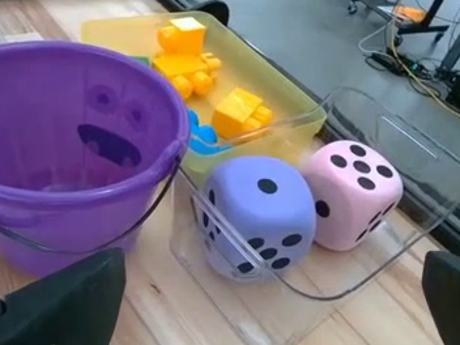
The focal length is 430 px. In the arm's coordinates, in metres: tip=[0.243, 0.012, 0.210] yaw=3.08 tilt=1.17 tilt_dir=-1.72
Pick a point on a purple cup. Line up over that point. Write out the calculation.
Purple cup: at (49, 153)
Spot straight below the gripper: below the image
Error right in the image ≈ -0.140 m
Error up in the image ≈ 0.222 m
Image right, in the arm's axes = (cos(yaw), sin(yaw)) = (cos(3.08), sin(3.08)) = (-0.998, 0.062)
Image up, in the arm's axes = (-sin(yaw), cos(yaw)) = (-0.062, -0.998)
Move = error right × image right + error up × image up = -0.140 × (-0.998, 0.062) + 0.222 × (-0.062, -0.998) = (0.126, -0.230) m
Target = tip + move = (0.243, 0.012) + (0.126, -0.230) = (0.369, -0.218) m
Length of the move = √(0.126² + (-0.230)²) = 0.262 m
Lined up already (within 0.02 m)? 0.262 ≥ 0.02, so no
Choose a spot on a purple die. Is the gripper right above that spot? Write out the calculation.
Purple die: at (260, 216)
Spot straight below the gripper: below the image
Error right in the image ≈ 0.039 m
Error up in the image ≈ 0.154 m
Image right, in the arm's axes = (cos(yaw), sin(yaw)) = (cos(3.08), sin(3.08)) = (-0.998, 0.062)
Image up, in the arm's axes = (-sin(yaw), cos(yaw)) = (-0.062, -0.998)
Move = error right × image right + error up × image up = 0.039 × (-0.998, 0.062) + 0.154 × (-0.062, -0.998) = (-0.048, -0.151) m
Target = tip + move = (0.243, 0.012) + (-0.048, -0.151) = (0.195, -0.139) m
Length of the move = √((-0.048)² + (-0.151)²) = 0.158 m
Lined up (within 0.02 m)? 0.158 ≥ 0.02, so no
